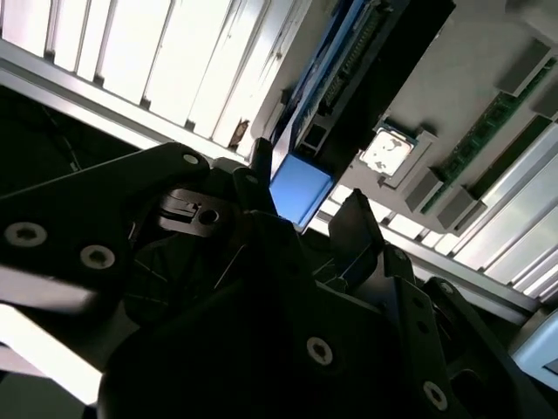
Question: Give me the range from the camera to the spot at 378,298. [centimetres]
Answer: 10.0 cm

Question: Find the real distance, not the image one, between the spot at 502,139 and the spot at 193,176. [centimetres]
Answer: 27.5 cm

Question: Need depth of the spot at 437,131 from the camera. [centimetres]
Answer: 27.8 cm

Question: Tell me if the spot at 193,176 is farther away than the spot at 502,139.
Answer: nope

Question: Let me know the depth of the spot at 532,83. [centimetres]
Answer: 23.5 cm

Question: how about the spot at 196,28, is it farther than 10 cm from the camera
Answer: yep

